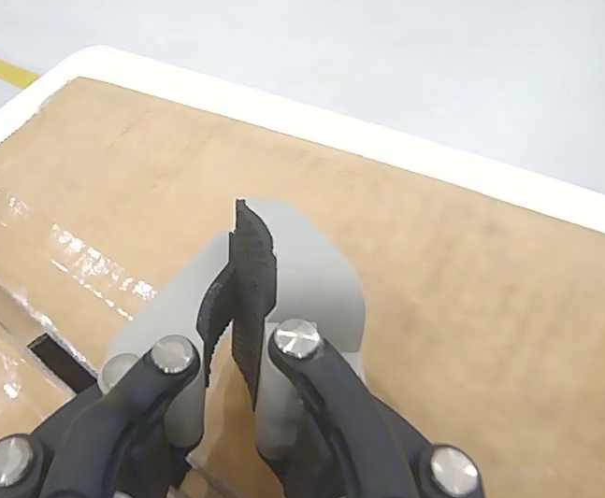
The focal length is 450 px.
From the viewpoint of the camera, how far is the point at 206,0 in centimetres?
188.8

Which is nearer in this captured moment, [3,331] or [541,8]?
[3,331]

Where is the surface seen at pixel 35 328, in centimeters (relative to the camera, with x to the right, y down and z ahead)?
(-9.5, 2.9, 14.7)

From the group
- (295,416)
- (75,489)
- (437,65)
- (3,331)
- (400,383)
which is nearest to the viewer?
(75,489)

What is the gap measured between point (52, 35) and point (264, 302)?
8.112 feet

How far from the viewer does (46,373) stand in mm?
137

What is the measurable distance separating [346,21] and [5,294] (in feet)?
5.520

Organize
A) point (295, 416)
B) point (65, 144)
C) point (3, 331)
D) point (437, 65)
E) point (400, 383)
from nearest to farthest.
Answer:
point (295, 416), point (400, 383), point (3, 331), point (65, 144), point (437, 65)

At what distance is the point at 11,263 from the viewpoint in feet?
0.548

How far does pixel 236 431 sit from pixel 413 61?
1486mm

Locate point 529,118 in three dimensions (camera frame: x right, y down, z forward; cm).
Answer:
(58.0, -33.7, 121.4)

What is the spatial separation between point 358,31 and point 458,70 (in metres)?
0.401

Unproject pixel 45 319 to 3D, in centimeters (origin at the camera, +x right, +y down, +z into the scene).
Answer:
(-9.2, 2.5, 14.9)

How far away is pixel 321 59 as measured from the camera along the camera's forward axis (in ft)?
4.943

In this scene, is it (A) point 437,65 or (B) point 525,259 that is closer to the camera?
(B) point 525,259

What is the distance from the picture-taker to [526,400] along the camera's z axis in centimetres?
11.1

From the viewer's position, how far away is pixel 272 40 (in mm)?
1623

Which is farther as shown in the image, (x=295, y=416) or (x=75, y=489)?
(x=295, y=416)

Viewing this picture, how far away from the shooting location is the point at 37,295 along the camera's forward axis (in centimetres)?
15.5

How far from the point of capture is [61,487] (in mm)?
59

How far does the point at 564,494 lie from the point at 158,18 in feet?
7.210

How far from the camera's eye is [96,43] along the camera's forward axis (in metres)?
1.859

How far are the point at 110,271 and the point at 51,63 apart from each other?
214.9cm
